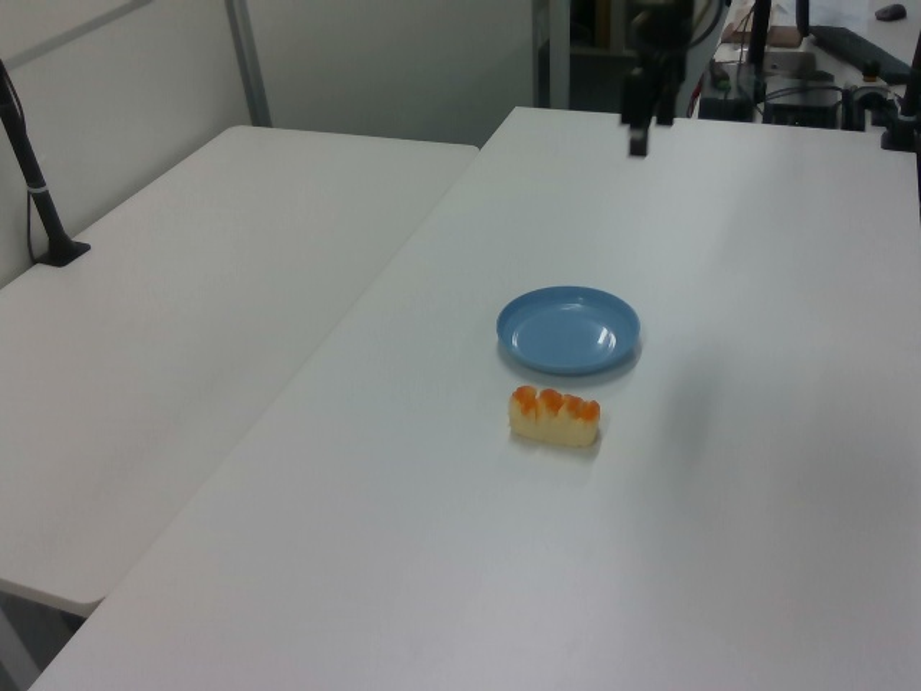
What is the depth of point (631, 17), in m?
0.94
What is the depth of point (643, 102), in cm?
94.2
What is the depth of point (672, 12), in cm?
91.5
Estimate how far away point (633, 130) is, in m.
0.98
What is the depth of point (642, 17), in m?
0.93
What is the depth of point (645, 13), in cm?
92.5
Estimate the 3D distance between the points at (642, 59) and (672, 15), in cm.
5.4
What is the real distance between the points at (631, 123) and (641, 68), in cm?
5.9
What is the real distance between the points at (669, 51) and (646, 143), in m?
0.10
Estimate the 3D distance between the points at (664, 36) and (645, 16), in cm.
2.9
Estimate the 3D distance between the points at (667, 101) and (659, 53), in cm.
10.5
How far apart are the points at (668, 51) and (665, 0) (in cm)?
5.1
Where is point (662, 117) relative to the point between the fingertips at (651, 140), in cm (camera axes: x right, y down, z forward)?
1.9, -3.3, 2.4
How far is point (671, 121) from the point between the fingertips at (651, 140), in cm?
4.5
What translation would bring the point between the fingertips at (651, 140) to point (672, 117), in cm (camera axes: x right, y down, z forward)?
3.0, -3.2, 1.8
